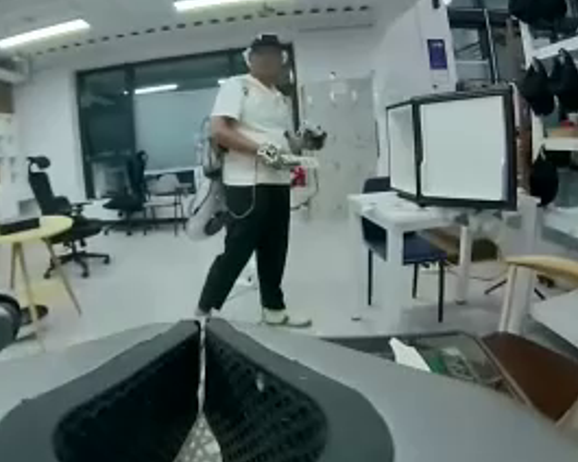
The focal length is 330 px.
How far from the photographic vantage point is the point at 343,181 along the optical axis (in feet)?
14.311

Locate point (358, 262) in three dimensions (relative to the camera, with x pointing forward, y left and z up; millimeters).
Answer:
(2156, -438, -201)

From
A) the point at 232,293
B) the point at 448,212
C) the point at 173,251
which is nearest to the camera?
the point at 448,212

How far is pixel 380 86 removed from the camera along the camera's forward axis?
4.355m

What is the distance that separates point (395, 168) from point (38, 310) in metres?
2.503

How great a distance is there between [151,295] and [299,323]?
1203mm

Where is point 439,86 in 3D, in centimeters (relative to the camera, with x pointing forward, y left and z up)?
(443.6, -223.7, 195.4)

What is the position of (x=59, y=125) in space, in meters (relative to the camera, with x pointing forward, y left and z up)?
(3.997, 3.423, 1.523)

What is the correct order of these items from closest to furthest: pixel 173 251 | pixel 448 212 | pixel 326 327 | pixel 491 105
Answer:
1. pixel 491 105
2. pixel 448 212
3. pixel 326 327
4. pixel 173 251

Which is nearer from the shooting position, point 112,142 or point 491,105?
point 491,105

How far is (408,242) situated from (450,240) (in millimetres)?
1016

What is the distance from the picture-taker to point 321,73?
437.2 cm

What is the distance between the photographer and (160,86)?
4220 mm

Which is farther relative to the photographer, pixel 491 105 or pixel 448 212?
pixel 448 212

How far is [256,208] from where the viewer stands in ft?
5.750

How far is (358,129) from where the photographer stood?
13.782 ft

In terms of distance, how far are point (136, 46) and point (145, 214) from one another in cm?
255.9

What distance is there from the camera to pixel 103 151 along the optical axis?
14.218ft

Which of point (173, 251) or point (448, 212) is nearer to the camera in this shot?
point (448, 212)

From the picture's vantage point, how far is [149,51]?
3.963 metres

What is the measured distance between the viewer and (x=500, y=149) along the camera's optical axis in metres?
1.179

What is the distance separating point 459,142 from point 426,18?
4.176 m

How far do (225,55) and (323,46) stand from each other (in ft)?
4.669
